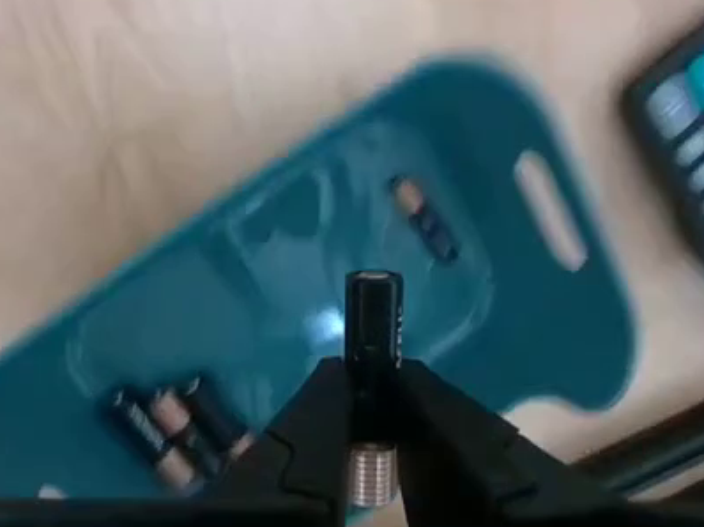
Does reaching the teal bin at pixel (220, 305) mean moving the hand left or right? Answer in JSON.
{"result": "left"}
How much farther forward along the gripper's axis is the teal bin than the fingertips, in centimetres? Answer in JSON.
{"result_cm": 12.7}
